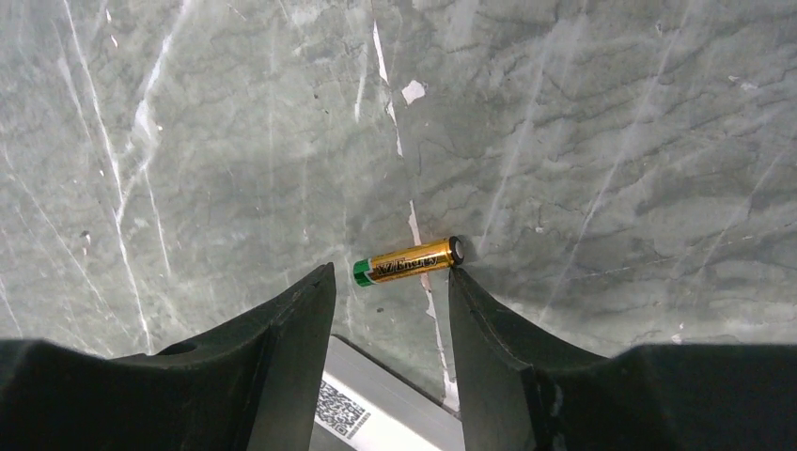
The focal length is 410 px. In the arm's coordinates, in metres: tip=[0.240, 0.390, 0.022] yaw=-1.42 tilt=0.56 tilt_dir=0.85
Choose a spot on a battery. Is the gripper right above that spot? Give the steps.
Battery: pixel (438, 254)
Going straight down, the gripper lands at: (393, 270)
Error right in the picture ≈ 0.017 m
Error up in the picture ≈ 0.010 m
Picture right, in the arm's axes = (cos(yaw), sin(yaw)) = (cos(-1.42), sin(-1.42)) = (0.150, -0.989)
Picture up, in the arm's axes = (-sin(yaw), cos(yaw)) = (0.989, 0.150)
Move = error right · picture right + error up · picture up = 0.017 · (0.150, -0.989) + 0.010 · (0.989, 0.150) = (0.012, -0.015) m
New position = tip + move = (0.240, 0.390) + (0.012, -0.015) = (0.252, 0.375) m
Distance to move = √(0.012² + (-0.015)²) = 0.019 m
Lined up (within 0.02 m)? 0.019 < 0.02, so yes
